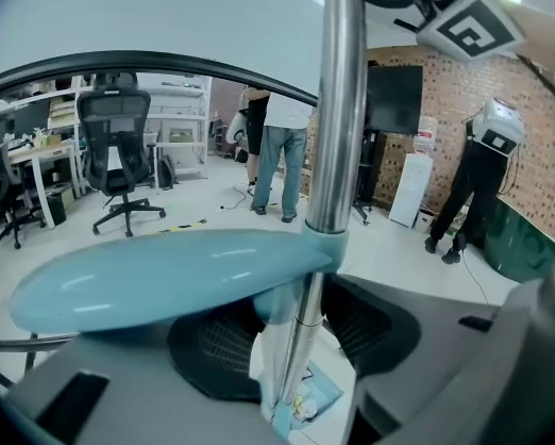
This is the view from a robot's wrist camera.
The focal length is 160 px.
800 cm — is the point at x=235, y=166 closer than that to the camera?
Yes

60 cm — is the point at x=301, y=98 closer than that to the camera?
Yes

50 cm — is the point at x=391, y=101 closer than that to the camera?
No

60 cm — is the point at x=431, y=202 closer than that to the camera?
No

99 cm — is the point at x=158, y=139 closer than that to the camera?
No

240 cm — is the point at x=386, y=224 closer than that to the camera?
Yes

